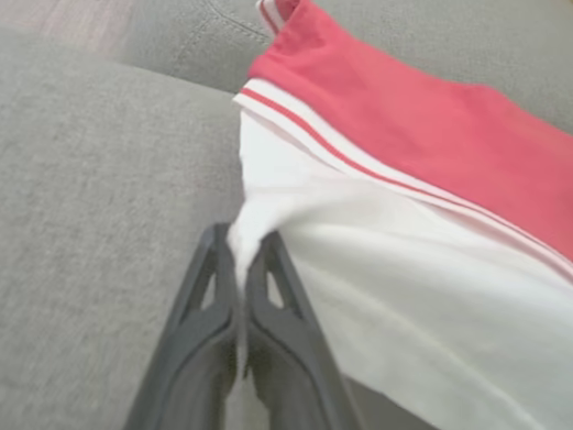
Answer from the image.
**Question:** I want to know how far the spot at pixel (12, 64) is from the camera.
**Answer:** 21.5 cm

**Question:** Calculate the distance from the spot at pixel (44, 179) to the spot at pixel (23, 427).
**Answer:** 8.4 cm

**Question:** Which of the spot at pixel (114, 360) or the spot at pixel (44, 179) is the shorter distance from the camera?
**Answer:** The spot at pixel (114, 360)

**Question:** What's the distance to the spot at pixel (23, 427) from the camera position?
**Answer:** 12.1 cm

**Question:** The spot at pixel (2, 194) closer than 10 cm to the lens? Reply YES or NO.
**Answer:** NO

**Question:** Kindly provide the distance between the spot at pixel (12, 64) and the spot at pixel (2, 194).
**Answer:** 8.0 cm

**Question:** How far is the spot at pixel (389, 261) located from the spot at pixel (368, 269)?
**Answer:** 0.5 cm

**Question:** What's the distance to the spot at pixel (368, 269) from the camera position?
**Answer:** 12.9 cm

